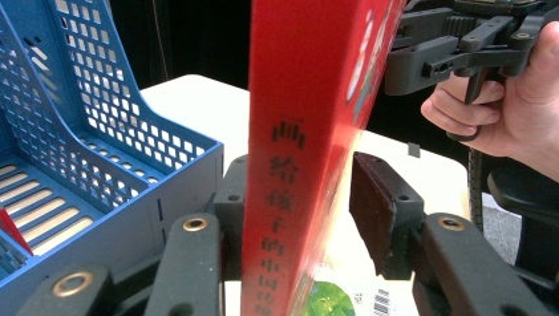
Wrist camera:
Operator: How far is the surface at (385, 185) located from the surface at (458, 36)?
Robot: 7 inches
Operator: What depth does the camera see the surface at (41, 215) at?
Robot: 11 inches
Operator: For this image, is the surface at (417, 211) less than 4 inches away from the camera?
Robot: Yes
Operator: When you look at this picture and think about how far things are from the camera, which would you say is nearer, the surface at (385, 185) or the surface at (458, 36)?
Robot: The surface at (385, 185)
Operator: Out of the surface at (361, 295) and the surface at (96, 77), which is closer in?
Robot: The surface at (361, 295)
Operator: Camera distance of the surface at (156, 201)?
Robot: 9 inches
